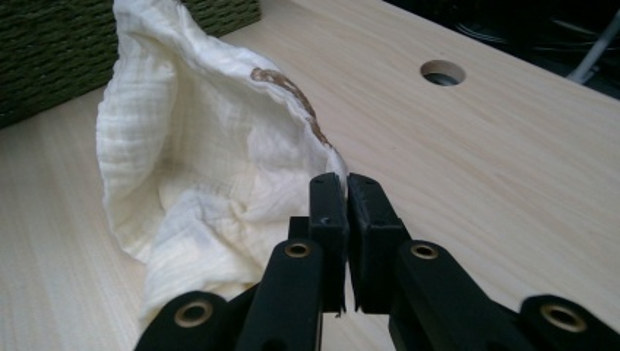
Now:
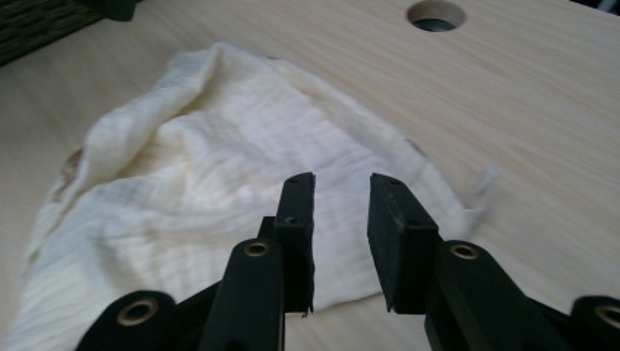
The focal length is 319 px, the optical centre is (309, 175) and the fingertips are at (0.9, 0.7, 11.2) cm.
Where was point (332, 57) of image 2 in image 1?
[363, 99]
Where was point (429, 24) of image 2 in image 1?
[437, 77]
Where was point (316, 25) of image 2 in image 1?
[350, 73]
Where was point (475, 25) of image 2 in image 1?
[473, 83]
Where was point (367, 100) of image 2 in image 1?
[391, 133]
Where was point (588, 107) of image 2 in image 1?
[552, 150]
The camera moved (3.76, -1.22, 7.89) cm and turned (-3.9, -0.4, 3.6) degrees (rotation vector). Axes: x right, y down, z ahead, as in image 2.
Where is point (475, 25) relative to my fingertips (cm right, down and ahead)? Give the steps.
Match in image 1: (473, 83)
Lens distortion: small
Without the rotation = (473, 83) rotated by (3.9, 0.4, -3.6) degrees = (473, 48)
Disparity in y = 48 - 25 = 23 px
Pixels from centre = 48 - 175 = -127 px
Depth = (focal length · move down - pixels from centre · move ahead) / disparity = (319 · (-1.22) - (-127) · 7.89) / 23 = (-389.18 - (-1002.03)) / 23 = 612.85 / 23 = 26.6 cm
Right of the camera ≈ 14.0 cm
Down from the camera ≈ -12.6 cm
Offset = (right, down, depth) - fingertips = (14.0, -12.6, 26.6) - (0.9, 0.7, 11.2) = (13.1, -13.3, 15.4) cm
Is that point where the fingertips would close? no
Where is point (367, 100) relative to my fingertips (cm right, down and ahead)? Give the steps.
Match in image 1: (391, 133)
Lens distortion: small
Without the rotation = (391, 133) rotated by (3.9, 0.4, -3.6) degrees = (391, 105)
Disparity in x = 391 - 367 = 24 px
Pixels from centre = 391 - 309 = 82 px
Depth = (focal length · move right - pixels from centre · move ahead) / disparity = (319 · 3.76 - 82 · 7.89) / 24 = (1199.44 - 646.98) / 24 = 552.46 / 24 = 23.0 cm
Right of the camera = (x - centre x) · depth / focal length = (367 - 309) · 23.0 / 319 = 4.2 cm
Down from the camera = (y - centre y) · depth / focal length = (100 - 175) · 23.0 / 319 = -5.4 cm
Offset = (right, down, depth) - fingertips = (4.2, -5.4, 23.0) - (0.9, 0.7, 11.2) = (3.3, -6.1, 11.8) cm
Is that point where the fingertips would close? no
